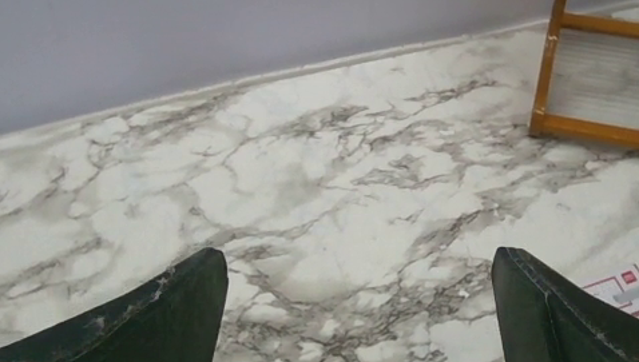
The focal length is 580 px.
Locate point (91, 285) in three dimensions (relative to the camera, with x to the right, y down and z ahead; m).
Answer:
(-0.192, 0.089, 0.518)

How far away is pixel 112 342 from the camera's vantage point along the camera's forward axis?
0.292ft

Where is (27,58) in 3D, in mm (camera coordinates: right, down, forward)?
(-283, -120, 604)

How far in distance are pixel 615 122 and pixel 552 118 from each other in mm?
72

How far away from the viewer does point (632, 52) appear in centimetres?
60.3

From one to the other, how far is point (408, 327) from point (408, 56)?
328 mm

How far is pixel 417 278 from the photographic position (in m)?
0.477

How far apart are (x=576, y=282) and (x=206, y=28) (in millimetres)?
434

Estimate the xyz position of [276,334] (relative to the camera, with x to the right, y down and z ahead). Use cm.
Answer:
(-3.3, 12.2, 46.5)

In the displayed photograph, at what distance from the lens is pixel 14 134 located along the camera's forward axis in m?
0.652

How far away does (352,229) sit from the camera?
0.518m

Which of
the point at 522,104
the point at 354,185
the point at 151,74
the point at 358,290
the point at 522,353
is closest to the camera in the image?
the point at 522,353

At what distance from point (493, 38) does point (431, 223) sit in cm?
27.2

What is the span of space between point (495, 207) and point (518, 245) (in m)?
0.043

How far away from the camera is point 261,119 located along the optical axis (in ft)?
2.031

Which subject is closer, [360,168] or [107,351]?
[107,351]

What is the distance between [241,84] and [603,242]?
41.0 centimetres

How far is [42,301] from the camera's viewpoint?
0.515 metres

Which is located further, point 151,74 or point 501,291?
point 151,74

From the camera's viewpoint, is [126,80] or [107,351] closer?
[107,351]

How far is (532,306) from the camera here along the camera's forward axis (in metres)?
0.108

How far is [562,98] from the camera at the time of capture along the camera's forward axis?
1.895 ft

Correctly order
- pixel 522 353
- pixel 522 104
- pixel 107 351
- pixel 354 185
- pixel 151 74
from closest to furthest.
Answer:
pixel 107 351
pixel 522 353
pixel 354 185
pixel 522 104
pixel 151 74
